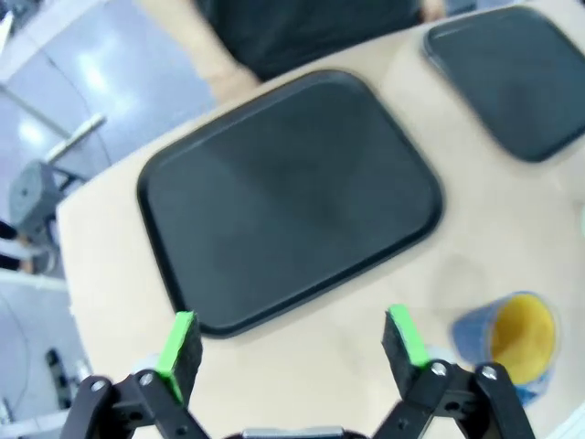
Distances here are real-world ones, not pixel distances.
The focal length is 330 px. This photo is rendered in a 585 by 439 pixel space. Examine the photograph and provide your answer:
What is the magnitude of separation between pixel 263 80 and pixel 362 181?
27.0 cm

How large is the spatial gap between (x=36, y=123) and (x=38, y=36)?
1.290m

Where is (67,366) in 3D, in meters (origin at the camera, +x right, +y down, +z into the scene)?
(-1.109, 0.697, 1.262)

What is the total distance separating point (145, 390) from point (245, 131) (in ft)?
1.240

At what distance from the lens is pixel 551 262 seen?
1.044 ft

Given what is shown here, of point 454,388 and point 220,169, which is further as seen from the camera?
point 220,169

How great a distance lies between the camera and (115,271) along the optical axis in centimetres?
39.6

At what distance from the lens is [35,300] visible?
138.0 cm

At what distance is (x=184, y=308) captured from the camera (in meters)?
0.361

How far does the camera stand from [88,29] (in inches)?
77.16

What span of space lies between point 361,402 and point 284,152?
12.00 inches

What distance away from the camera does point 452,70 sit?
0.406m

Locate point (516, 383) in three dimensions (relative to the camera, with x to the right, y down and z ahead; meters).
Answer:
(0.184, 0.130, 0.204)

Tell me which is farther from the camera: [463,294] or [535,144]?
[535,144]

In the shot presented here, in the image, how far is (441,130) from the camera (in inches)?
15.18

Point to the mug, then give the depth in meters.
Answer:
(511, 342), 0.267 meters

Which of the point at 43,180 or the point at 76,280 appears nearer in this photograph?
the point at 76,280

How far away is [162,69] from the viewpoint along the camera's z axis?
5.392ft
